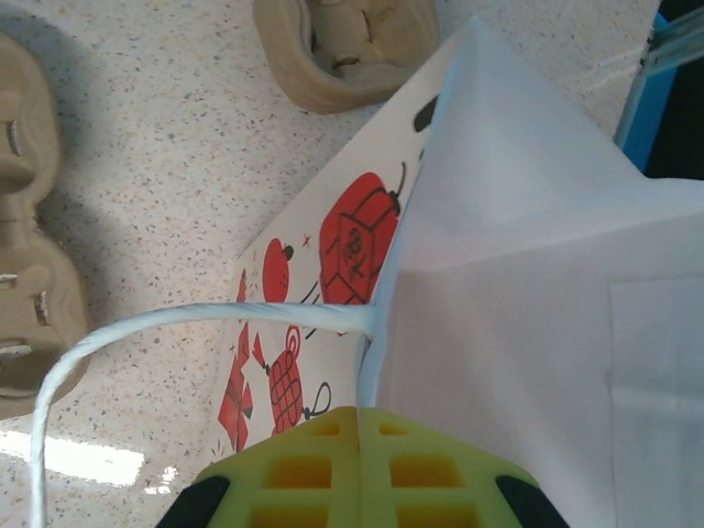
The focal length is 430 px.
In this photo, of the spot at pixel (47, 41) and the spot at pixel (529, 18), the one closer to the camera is the spot at pixel (47, 41).
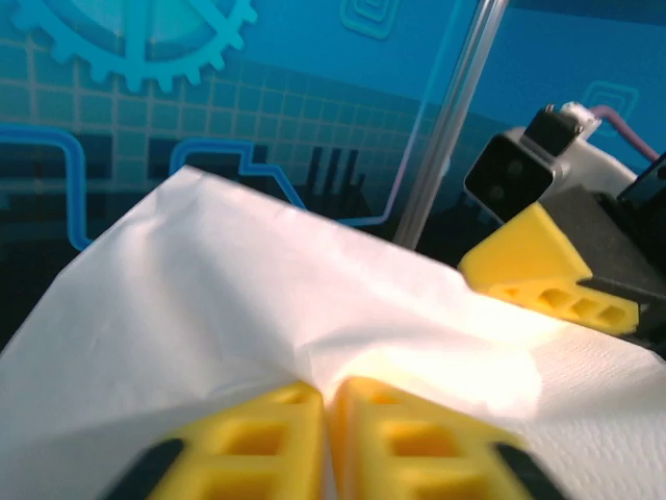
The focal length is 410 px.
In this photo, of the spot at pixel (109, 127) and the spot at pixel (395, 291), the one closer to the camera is the spot at pixel (395, 291).
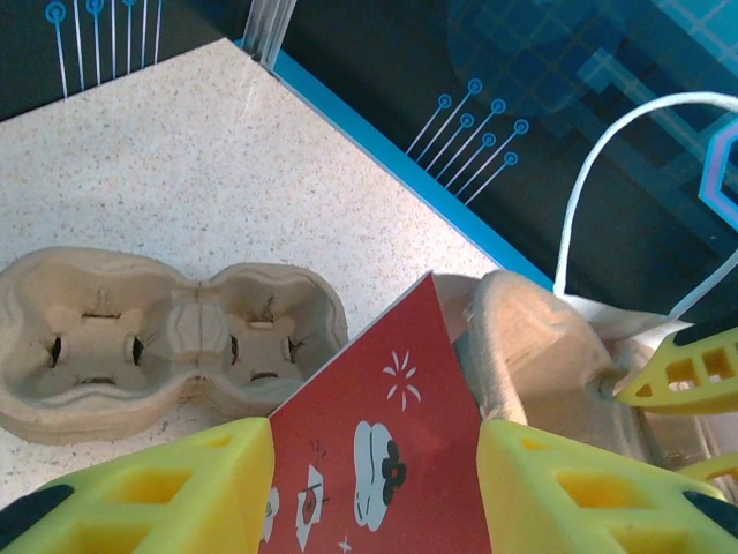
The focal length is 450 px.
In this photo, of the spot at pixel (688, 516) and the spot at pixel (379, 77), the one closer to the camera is the spot at pixel (688, 516).
